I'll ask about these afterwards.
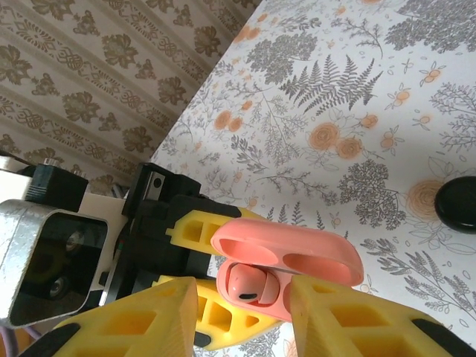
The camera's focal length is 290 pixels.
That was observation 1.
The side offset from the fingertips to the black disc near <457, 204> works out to 0.180 m right.
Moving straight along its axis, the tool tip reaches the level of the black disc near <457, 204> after 0.136 m.
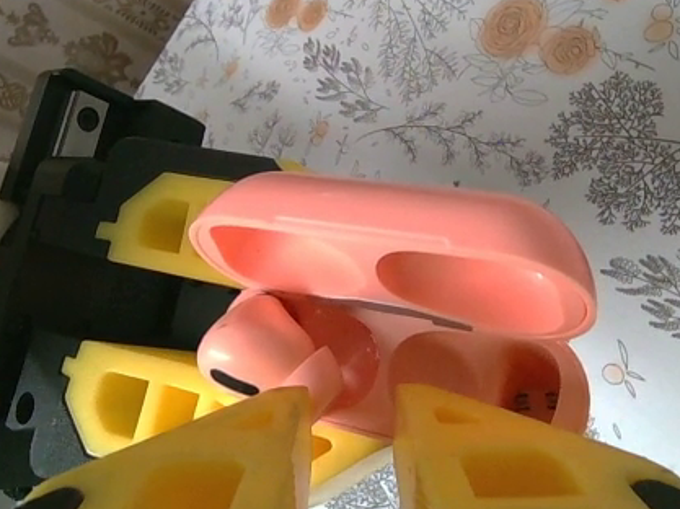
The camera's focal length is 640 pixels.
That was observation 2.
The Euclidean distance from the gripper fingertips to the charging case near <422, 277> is 0.022 m.
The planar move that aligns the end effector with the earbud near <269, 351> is 0.013 m left and 0.006 m up.
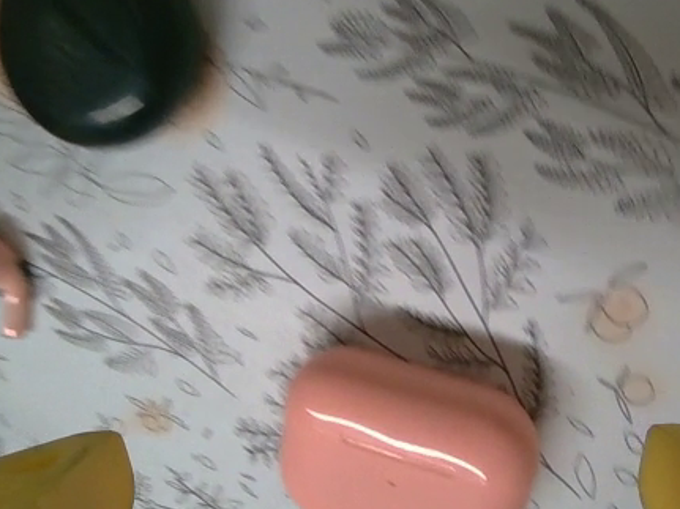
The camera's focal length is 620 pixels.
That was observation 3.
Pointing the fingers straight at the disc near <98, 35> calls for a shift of 0.060 m left and 0.053 m up.
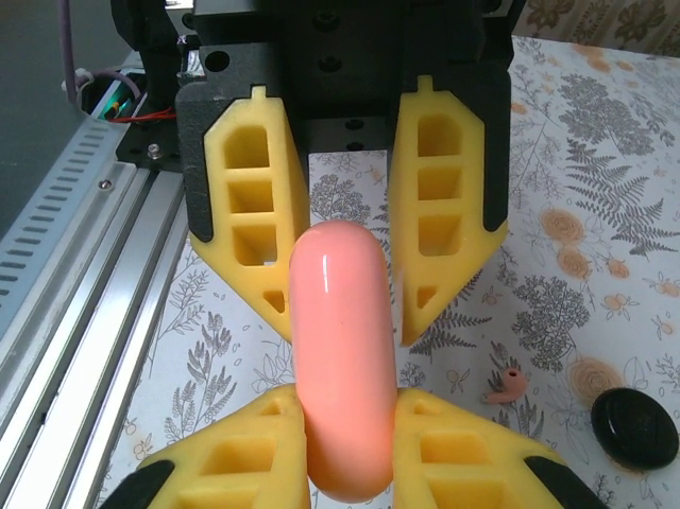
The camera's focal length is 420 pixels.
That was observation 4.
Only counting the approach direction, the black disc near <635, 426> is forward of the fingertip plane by 0.113 m.
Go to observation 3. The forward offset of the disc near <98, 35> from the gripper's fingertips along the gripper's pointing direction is 0.066 m.
